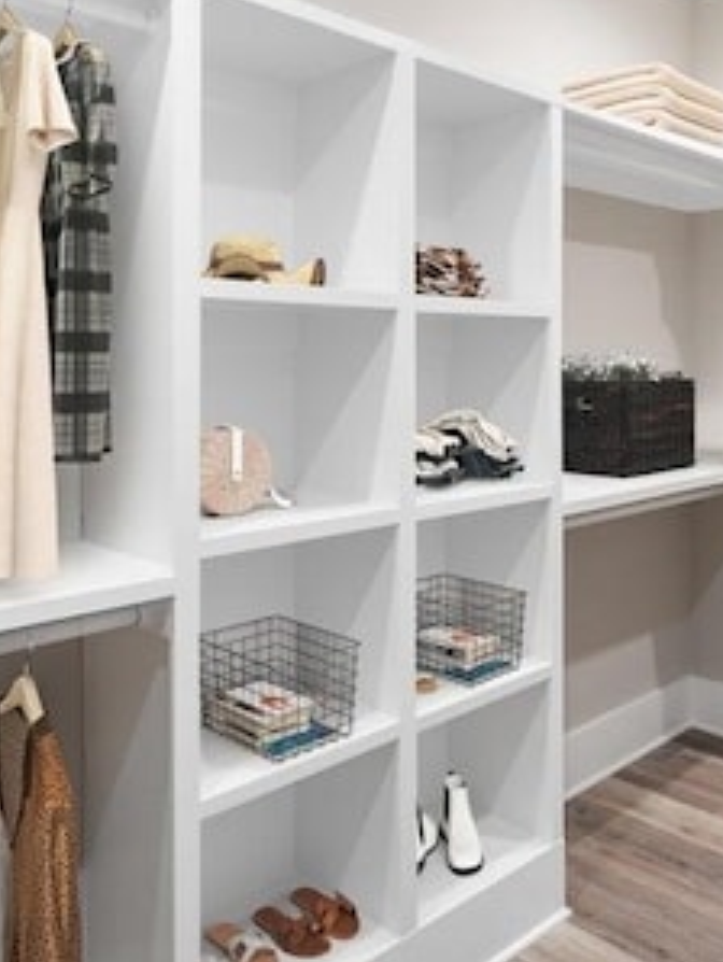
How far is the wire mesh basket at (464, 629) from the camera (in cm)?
216.2
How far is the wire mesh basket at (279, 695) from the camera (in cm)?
188.4
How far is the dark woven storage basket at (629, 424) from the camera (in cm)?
255.7
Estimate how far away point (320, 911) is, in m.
1.84
